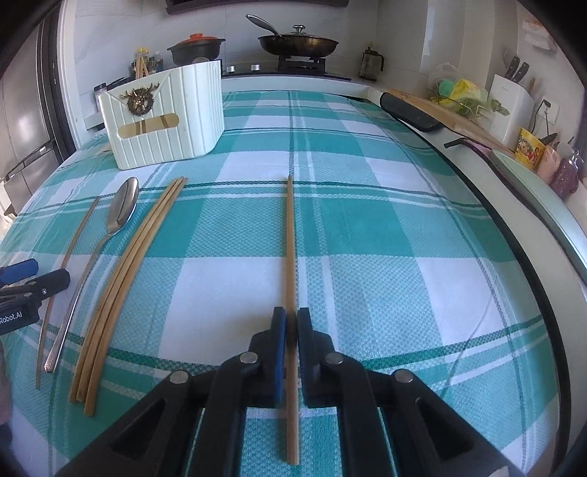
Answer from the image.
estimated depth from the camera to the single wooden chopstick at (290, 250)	0.161 m
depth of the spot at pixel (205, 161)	0.248 m
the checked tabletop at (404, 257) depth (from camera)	0.160 m
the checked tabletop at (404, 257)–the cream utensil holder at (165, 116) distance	0.293 m
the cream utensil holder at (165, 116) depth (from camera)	0.202 m
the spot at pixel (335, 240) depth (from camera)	0.169 m
